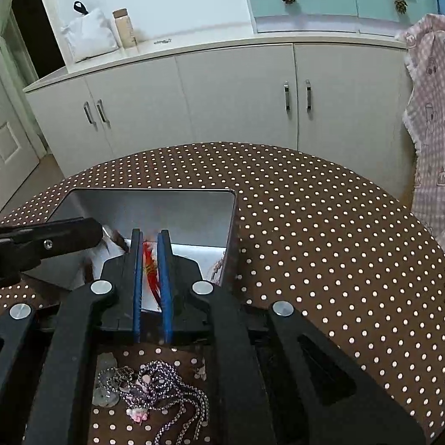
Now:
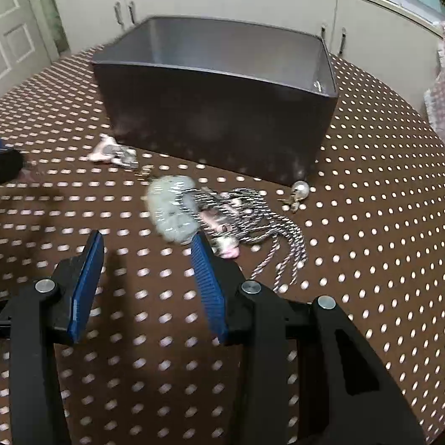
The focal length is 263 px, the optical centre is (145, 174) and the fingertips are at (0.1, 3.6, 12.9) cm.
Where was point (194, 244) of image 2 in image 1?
[116, 408]
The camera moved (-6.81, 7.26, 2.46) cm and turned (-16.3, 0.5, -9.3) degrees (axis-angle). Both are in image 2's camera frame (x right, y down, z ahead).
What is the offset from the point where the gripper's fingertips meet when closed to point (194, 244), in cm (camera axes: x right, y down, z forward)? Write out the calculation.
Same point in image 1: (116, 408)
Lens distortion: too large to triangulate
Estimated depth: about 11.2 cm
Right of the camera = (x - centre x) * depth / focal length = (194 - 145) * 11.2 / 263 = 2.1 cm
Down from the camera = (y - centre y) * depth / focal length = (244 - 174) * 11.2 / 263 = 3.0 cm
Offset = (right, down, depth) - fingertips = (2.1, 3.0, 11.2) - (0.1, 3.6, 12.9) = (2.0, -0.6, -1.7) cm
Between the fingers? maybe
